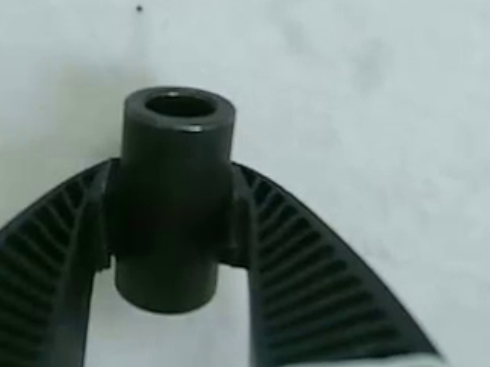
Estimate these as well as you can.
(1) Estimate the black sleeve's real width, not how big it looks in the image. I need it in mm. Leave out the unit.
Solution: 25
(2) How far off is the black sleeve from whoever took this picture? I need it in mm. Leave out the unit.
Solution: 113
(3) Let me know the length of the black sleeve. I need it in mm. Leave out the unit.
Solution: 40
